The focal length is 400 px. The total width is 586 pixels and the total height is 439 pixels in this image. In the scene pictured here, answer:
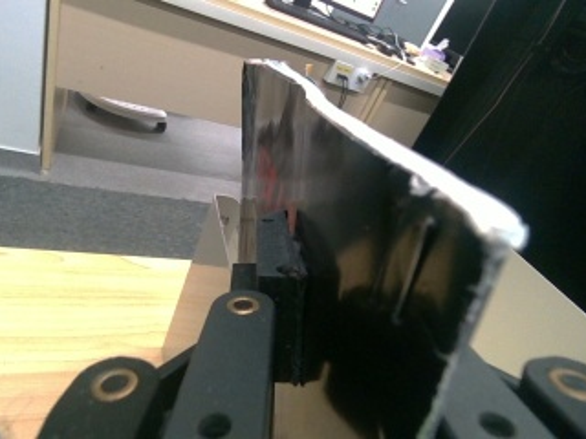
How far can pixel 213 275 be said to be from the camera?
23.8 cm

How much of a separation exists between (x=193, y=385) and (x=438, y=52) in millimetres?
2221

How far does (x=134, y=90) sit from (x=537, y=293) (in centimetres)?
131.3

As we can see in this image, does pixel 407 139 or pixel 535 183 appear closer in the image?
pixel 535 183

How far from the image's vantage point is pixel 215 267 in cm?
23.7

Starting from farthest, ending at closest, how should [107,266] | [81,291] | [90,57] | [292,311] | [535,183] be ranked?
[535,183] > [90,57] > [107,266] > [81,291] > [292,311]

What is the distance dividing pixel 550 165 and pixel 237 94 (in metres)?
1.109

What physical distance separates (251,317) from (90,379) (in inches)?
1.04

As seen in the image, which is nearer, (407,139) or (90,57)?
(90,57)

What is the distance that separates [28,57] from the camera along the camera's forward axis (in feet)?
3.707

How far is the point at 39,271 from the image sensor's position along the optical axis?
1.164 ft

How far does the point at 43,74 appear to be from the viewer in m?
1.172

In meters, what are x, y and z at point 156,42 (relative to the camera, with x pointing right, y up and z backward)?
(-0.440, 0.568, -1.238)

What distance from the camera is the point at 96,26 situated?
1.150 meters

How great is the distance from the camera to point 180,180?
65.59 inches

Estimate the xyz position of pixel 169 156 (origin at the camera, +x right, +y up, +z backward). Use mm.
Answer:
(-569, 289, -1778)

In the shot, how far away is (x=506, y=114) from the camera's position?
1413mm
